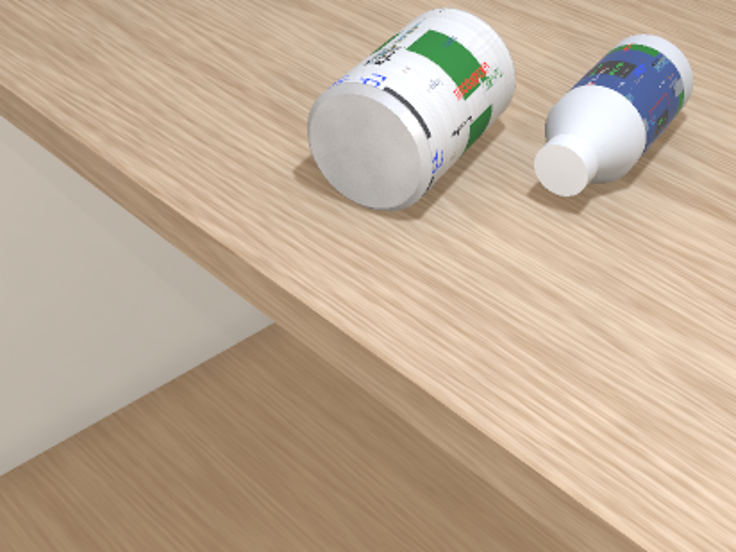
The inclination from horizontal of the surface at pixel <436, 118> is 57°.
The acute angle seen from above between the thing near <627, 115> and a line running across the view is 58°.
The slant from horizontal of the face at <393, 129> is 90°.
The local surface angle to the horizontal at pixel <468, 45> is 31°.
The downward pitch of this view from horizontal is 38°.
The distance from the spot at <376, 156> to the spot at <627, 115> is 14 centimetres.
